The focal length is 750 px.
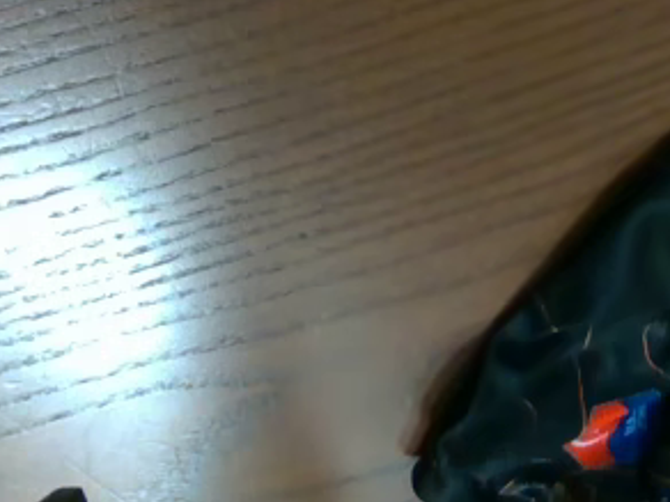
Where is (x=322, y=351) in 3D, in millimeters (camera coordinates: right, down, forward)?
(-4, 28, 206)

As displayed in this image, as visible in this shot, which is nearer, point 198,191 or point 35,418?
point 198,191

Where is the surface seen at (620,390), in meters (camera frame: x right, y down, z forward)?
(0.094, 0.046, 0.246)

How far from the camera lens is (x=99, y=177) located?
0.161 meters

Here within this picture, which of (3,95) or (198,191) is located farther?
(198,191)

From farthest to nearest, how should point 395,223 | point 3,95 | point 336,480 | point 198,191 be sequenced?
point 336,480, point 395,223, point 198,191, point 3,95

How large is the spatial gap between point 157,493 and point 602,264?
0.471 feet

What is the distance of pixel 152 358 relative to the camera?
0.625 feet

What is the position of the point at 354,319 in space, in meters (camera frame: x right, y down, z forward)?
(0.005, 0.019, 0.203)

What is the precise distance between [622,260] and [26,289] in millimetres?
153

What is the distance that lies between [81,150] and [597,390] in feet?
0.578

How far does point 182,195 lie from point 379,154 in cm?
4.7

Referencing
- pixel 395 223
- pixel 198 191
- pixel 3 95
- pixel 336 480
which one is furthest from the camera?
pixel 336 480

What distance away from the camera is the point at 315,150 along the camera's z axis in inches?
6.77

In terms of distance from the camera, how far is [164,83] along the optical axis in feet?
0.505

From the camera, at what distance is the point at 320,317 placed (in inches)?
7.83

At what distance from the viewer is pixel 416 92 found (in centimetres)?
17.2

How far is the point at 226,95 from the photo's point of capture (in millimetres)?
159

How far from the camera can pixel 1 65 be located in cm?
14.3

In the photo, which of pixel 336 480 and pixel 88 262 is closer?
pixel 88 262

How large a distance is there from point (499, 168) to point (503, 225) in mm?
18

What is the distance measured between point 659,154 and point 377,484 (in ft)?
0.436

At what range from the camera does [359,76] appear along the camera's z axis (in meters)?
0.165
